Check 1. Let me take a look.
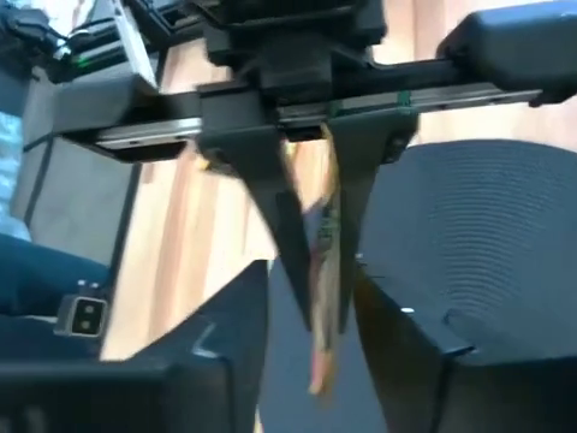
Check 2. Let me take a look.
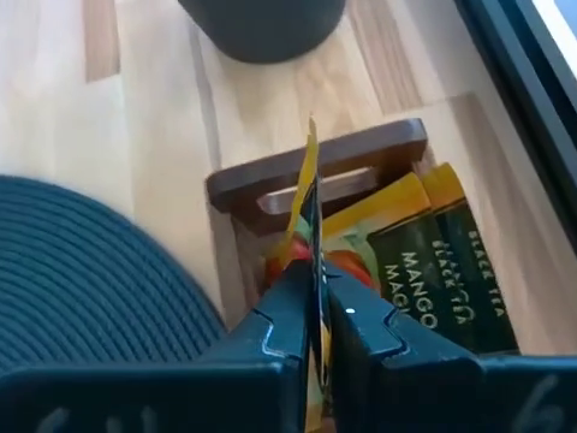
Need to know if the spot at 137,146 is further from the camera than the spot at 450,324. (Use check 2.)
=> yes
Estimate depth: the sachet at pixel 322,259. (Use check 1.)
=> roughly 5.5 inches
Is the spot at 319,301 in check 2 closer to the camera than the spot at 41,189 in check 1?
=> yes
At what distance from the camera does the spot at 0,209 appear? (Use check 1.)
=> roughly 81.2 inches
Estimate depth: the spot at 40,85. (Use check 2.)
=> roughly 9.2 inches
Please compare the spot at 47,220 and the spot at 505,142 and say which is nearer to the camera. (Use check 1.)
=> the spot at 505,142
